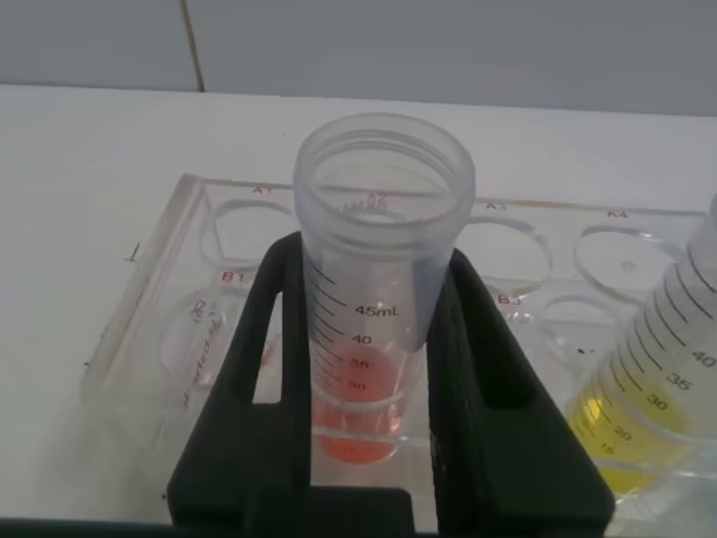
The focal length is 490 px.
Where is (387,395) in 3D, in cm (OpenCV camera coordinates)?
(0.7, 3.3, 12.6)

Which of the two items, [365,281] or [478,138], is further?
[478,138]

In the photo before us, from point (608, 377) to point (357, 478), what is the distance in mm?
88

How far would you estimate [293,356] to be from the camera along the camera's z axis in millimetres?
91

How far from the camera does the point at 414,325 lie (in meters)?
0.11

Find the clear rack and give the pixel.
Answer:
[148, 344]

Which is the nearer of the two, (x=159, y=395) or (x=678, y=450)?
(x=678, y=450)

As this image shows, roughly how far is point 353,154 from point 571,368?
13.7 cm

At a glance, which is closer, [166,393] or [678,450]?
[678,450]

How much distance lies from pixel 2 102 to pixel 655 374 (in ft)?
1.29

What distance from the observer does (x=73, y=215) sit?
0.794 ft

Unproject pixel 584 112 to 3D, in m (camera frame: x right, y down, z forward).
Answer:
(0.143, -0.099, 0.318)

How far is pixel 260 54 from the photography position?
303 mm

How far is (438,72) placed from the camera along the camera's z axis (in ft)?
1.00

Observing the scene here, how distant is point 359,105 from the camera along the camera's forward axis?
316 mm

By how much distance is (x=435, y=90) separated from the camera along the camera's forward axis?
1.031 feet

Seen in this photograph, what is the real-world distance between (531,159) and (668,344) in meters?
0.20

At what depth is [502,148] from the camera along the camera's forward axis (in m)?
0.29
